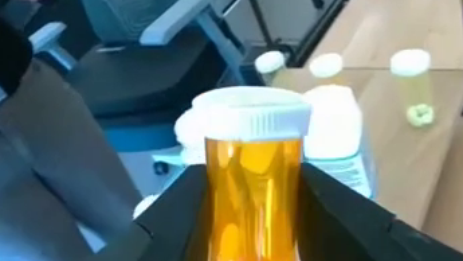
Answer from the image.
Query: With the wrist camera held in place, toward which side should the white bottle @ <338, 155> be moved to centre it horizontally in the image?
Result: Left.
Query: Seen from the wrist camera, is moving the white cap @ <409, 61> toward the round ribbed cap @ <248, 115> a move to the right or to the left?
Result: Left.
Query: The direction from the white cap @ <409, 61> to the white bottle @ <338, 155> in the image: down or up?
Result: Down.
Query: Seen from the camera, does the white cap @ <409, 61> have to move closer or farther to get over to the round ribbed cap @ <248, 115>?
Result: Closer.
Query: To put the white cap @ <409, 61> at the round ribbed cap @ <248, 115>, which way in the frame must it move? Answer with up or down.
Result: Down.
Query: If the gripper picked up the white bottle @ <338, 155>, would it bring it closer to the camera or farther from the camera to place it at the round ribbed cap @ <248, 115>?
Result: Closer.
